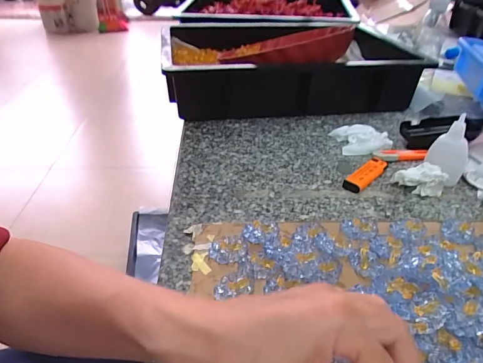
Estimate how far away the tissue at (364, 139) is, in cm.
54.0
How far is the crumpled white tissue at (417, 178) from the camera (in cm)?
44.9
